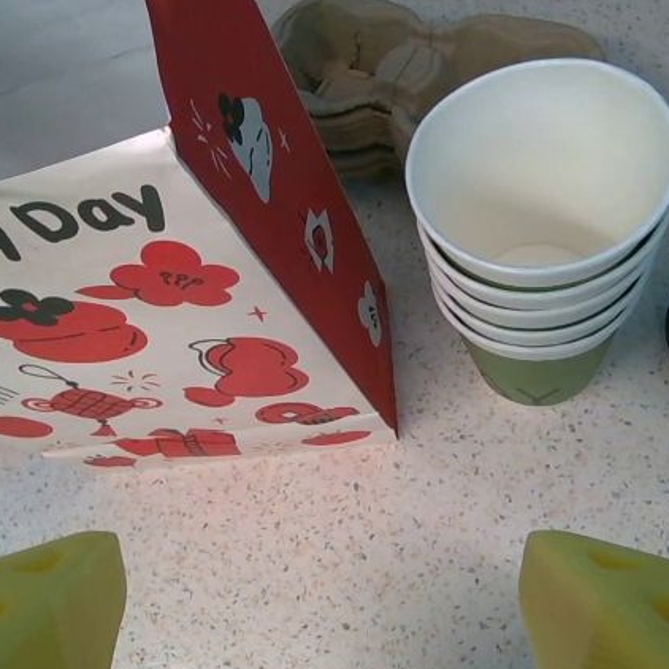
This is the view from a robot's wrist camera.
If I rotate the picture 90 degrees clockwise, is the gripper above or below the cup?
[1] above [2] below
[1] above
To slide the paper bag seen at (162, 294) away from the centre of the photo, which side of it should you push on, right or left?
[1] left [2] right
[2] right
